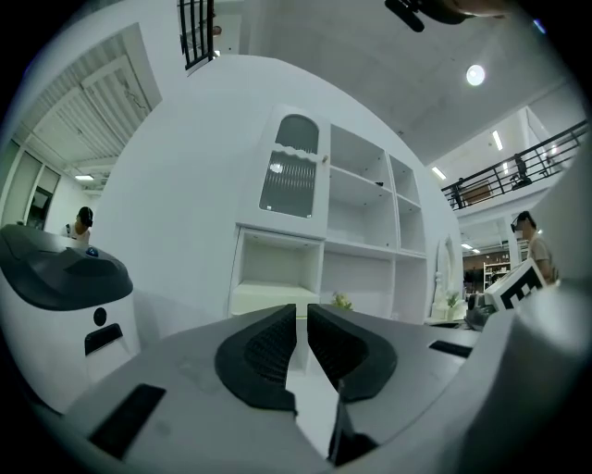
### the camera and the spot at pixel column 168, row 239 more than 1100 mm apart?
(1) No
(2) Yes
(1)

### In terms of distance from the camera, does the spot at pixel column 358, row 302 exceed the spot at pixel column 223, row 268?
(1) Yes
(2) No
(1)

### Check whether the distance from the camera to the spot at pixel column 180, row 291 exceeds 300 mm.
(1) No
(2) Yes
(2)

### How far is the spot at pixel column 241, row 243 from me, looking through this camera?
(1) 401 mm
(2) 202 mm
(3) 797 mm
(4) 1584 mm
(1)

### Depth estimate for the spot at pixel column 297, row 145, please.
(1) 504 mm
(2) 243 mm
(1)

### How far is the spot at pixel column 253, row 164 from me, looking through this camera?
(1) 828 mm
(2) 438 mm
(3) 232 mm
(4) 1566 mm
(2)

